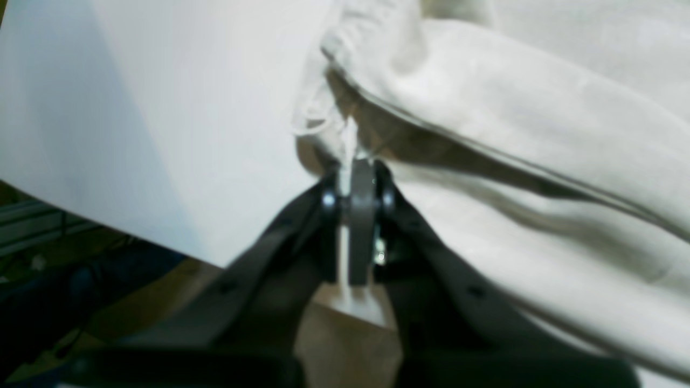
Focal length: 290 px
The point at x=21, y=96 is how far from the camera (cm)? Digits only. 16.9
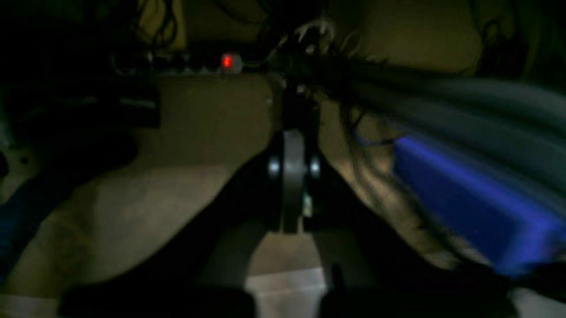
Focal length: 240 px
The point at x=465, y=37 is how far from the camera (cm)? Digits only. 81.8
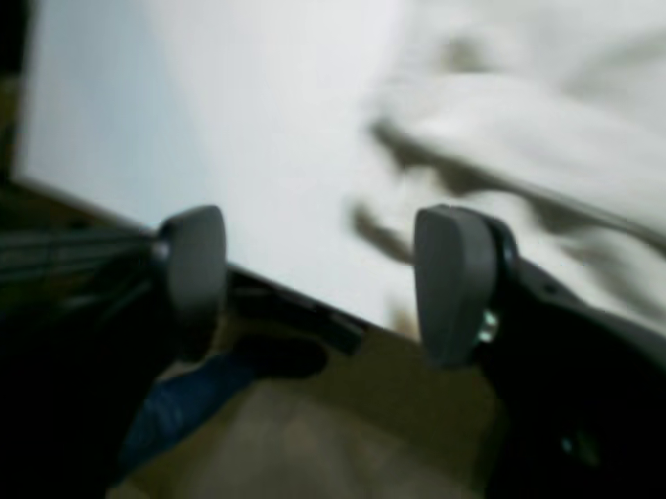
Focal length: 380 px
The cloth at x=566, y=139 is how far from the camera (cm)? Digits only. 15.6
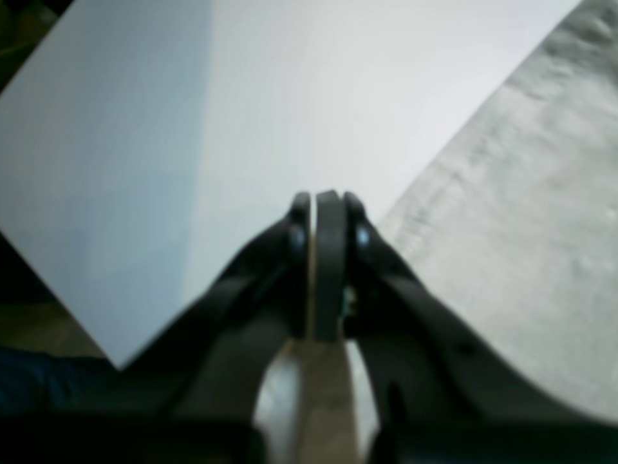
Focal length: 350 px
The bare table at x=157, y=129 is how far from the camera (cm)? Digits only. 15.7
